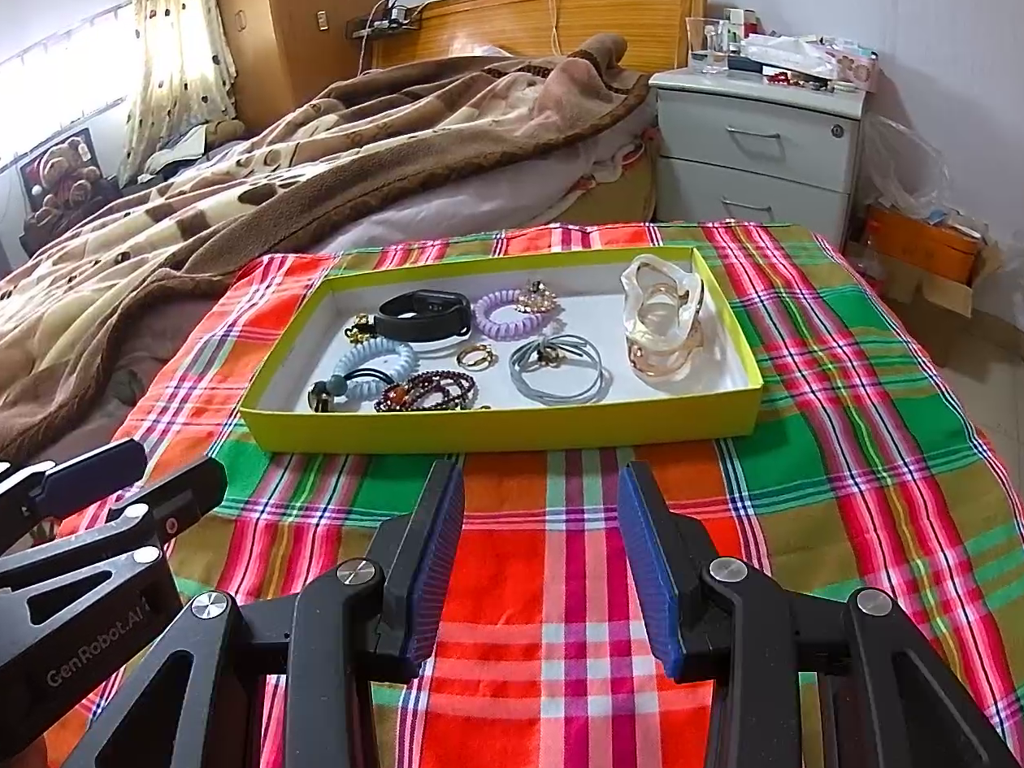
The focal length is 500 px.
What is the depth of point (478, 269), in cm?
35.2
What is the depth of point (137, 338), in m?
0.44
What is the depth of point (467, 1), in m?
1.43
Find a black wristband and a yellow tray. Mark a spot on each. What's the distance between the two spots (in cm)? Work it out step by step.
Black wristband: pixel (411, 327), depth ≈ 30.7 cm
Yellow tray: pixel (709, 408), depth ≈ 22.5 cm
Difference in the image plane ≈ 16.5 cm
Depth difference = 30.7 - 22.5 = 8.2 cm
Distance = √(difference in the image plane² + depth difference²) = √(16.5² + 8.2²) = 18.4 cm
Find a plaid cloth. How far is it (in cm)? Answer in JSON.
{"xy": [863, 478], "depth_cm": 20.4}
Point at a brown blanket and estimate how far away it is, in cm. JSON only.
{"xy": [366, 158], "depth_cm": 64.6}
